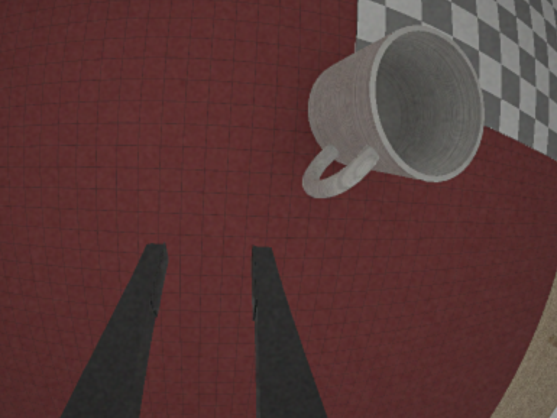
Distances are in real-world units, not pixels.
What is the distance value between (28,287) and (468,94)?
1.144ft

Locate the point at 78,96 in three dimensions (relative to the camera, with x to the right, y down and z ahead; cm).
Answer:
(-13.8, -8.1, 17.9)

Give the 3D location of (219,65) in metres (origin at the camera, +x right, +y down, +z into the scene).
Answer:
(-0.039, -0.099, 0.199)

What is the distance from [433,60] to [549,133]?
0.931 feet

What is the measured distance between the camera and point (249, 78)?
206 mm

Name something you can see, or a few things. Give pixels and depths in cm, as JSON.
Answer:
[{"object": "mug", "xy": [410, 110], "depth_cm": 21.8}]

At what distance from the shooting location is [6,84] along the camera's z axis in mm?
160

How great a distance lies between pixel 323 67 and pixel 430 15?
0.419 feet

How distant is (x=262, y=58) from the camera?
0.672ft

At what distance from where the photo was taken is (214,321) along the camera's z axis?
23.7 cm

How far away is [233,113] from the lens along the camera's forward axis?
0.208 meters

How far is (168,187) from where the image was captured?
0.208 m

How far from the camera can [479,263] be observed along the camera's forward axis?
0.296m

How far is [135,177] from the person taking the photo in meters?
0.201
